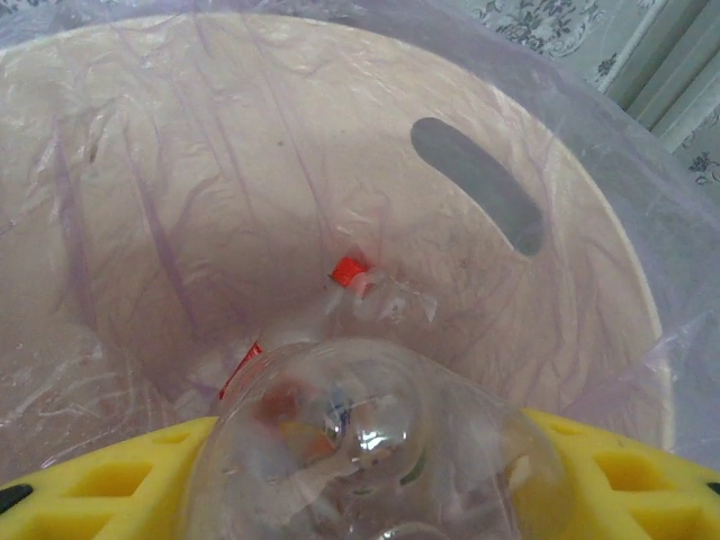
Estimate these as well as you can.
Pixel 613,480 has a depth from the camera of 0.072 m.
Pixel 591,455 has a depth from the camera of 0.071 m.
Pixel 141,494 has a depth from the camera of 0.062 m.
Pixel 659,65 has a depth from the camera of 0.235 m.
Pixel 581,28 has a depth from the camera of 0.227 m.
